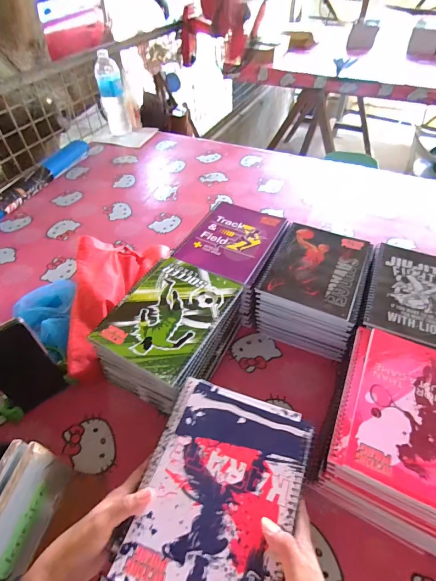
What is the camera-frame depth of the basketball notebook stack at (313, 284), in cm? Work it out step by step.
Opposite edges: (325, 230), (294, 347)
Physical size across the view: about 21.8 cm
Size in the image = sqrt((325 - 294)^2 + (347 - 230)^2) = 121 px
Focal length: about 330 px
Distance from the camera = focal length * physical size / size in the image = 330 * 21.8 / 121 = 59.5 cm
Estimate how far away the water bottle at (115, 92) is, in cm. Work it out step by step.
Opposite edges: (102, 48), (120, 135)
Physical size across the view: about 30.3 cm
Size in the image = sqrt((120 - 102)^2 + (135 - 48)^2) = 89 px
Distance from the camera = focal length * physical size / size in the image = 330 * 30.3 / 89 = 112.3 cm
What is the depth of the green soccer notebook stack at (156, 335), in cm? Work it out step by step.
Opposite edges: (217, 275), (118, 385)
Physical size across the view: about 24.8 cm
Size in the image = sqrt((217 - 118)^2 + (385 - 275)^2) = 148 px
Distance from the camera = focal length * physical size / size in the image = 330 * 24.8 / 148 = 55.3 cm
